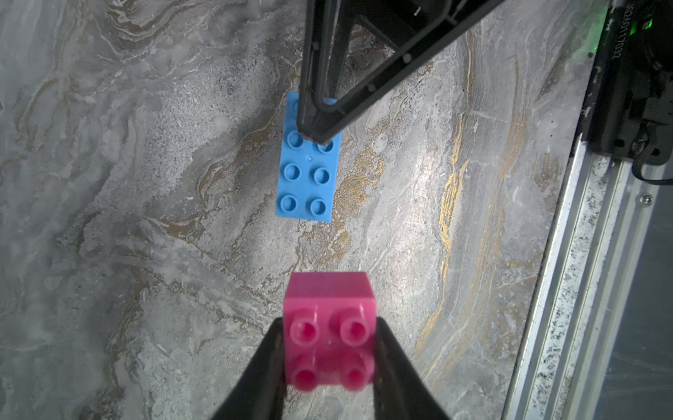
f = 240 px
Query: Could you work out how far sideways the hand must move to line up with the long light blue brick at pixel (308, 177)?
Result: Left: 1.3 cm
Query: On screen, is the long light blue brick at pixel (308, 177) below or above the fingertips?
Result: Above
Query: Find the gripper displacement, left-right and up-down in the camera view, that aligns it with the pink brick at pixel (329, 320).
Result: Left: 0.1 cm, then up: 1.8 cm
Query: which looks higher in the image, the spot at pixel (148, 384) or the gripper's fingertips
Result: The gripper's fingertips
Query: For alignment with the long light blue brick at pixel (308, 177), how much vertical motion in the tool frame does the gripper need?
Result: Up: 4.0 cm
